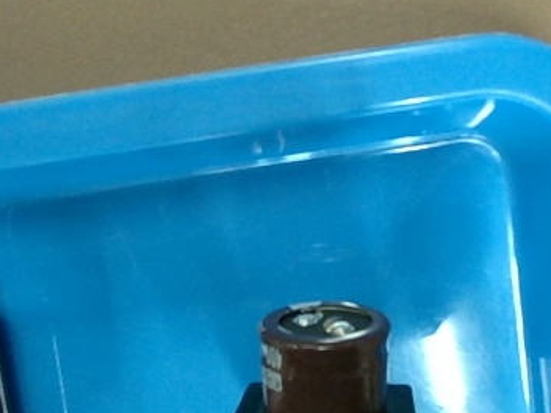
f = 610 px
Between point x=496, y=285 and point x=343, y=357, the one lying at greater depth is point x=496, y=285.
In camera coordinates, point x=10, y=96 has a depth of 17.5cm.
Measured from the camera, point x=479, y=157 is 16.2cm away.
